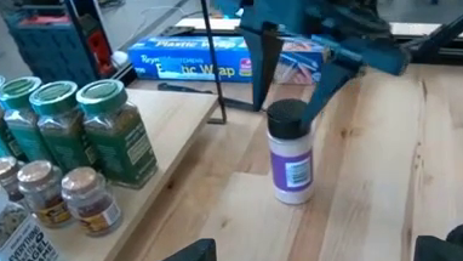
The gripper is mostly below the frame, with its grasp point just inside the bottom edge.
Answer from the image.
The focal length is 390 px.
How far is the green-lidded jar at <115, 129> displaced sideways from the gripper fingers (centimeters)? For the green-lidded jar at <115, 129>: 16.2 cm to the left.
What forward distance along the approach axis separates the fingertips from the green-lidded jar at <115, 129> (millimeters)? 271 mm more.
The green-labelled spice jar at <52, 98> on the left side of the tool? yes
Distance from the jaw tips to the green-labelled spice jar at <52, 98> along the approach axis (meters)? Approximately 0.274 m.
